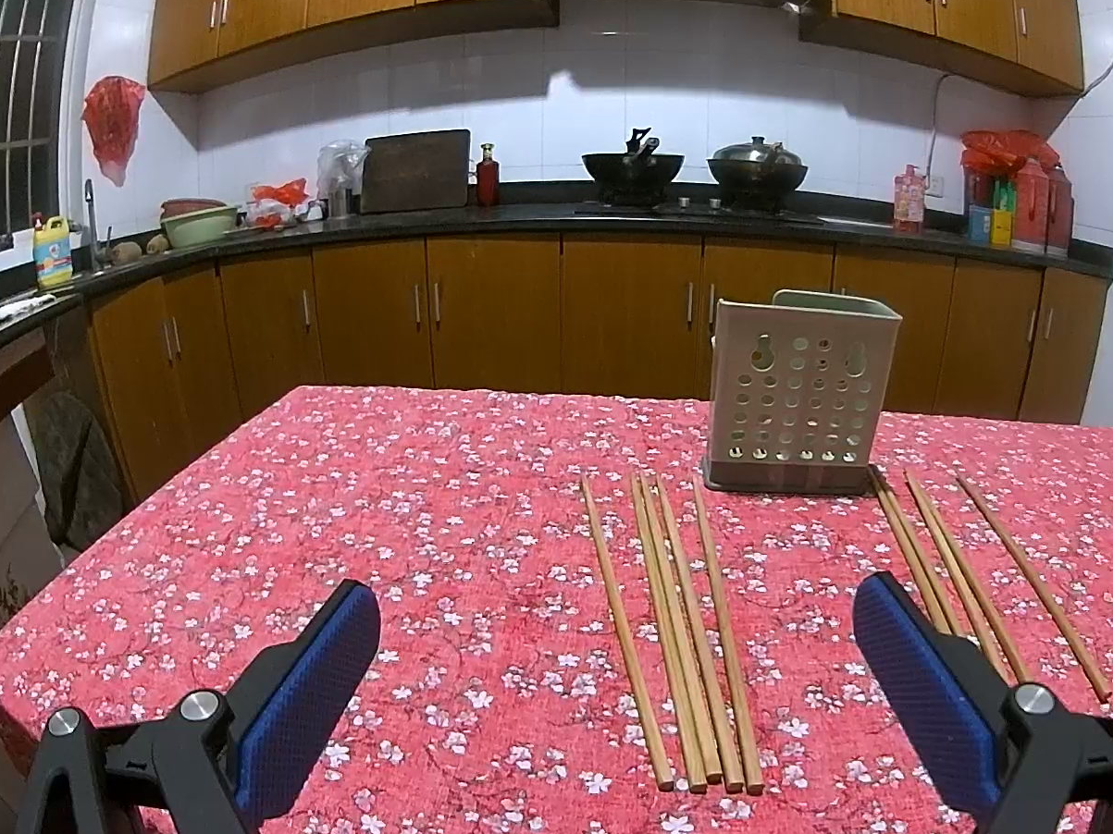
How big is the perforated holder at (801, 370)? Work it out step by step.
Actual size ≈ 15.6 cm
Edge pixels: (794, 493), (810, 292)
Apparent size = sqrt((810 - 794)^2 + (493 - 292)^2) = 202 px
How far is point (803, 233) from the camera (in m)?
1.453
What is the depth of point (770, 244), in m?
1.464
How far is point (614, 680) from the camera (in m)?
0.252
